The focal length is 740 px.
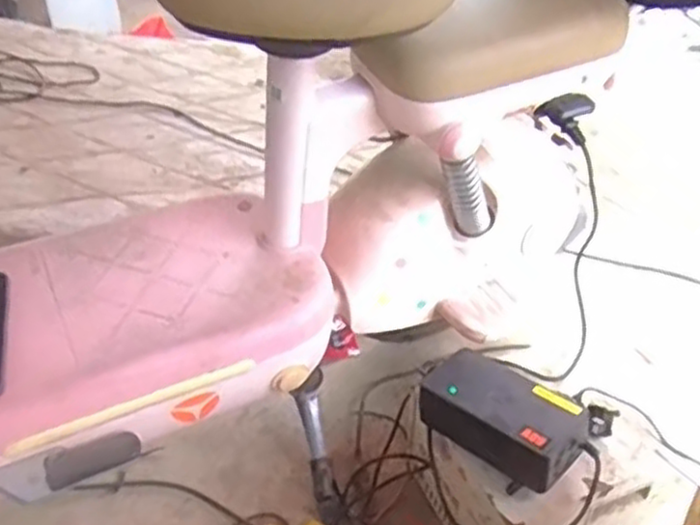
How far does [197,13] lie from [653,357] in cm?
70.5

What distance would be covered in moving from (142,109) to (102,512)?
1112 mm

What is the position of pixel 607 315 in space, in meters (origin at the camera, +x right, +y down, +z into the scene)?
(0.359, 0.073, 1.033)

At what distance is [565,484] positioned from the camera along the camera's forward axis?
80.0 centimetres

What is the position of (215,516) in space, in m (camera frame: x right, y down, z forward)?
(-0.175, 0.332, 0.971)

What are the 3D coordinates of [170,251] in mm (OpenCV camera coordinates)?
(-222, -14, 917)

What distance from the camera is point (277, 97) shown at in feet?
2.562

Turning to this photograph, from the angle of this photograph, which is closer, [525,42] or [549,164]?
[525,42]

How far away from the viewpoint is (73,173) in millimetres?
1444

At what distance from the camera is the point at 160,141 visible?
5.537ft

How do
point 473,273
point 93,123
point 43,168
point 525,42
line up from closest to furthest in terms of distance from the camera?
point 525,42 → point 473,273 → point 43,168 → point 93,123

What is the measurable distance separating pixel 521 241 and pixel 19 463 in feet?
2.307

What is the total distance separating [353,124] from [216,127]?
1.046 meters

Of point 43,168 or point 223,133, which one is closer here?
point 43,168

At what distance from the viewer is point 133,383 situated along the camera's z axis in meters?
0.789

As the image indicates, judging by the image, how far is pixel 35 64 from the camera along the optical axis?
1.940 m

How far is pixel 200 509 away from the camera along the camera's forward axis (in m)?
0.980

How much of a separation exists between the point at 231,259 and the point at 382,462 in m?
0.346

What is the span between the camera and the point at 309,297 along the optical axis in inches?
34.96

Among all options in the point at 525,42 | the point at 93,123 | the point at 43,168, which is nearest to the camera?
the point at 525,42

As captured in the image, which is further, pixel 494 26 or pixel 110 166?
pixel 110 166

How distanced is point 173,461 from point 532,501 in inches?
19.90

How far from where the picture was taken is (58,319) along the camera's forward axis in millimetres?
823
